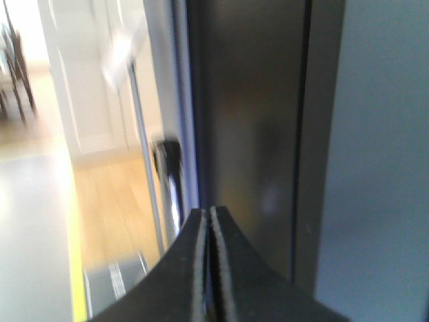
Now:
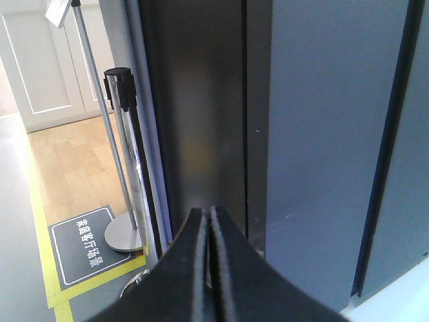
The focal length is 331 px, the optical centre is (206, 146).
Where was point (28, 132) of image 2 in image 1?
[73, 166]
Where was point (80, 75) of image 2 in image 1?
[126, 115]
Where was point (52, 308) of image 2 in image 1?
out of view
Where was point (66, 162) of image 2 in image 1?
[105, 200]
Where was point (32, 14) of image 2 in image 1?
[89, 58]
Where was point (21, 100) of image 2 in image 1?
[70, 136]
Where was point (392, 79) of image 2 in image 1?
out of view
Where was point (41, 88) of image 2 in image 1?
[90, 125]
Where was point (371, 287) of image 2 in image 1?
out of view
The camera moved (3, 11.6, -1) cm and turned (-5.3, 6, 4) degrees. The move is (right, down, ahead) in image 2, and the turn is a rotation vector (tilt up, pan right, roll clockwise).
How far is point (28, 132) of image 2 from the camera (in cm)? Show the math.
Match in image 1: (73, 166)
Lens distortion: small
Without the rotation = (73, 166) rotated by (5.3, -6, -4) degrees = (32, 146)
Parallax in y = 146 - 132 = 14 px
Pixels from centre = 146 - 146 = 0 px
Depth = (focal length · move down - pixels from centre · move ahead) / parallax = (331 · 11.6 - 0 · (-1)) / 14 = (3839.6 - 0) / 14 = 3839.6 / 14 = 274.3 cm
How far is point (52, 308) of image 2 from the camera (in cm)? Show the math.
Match in image 1: out of view, so can't triangulate
Estimated depth ≈ 126.4 cm
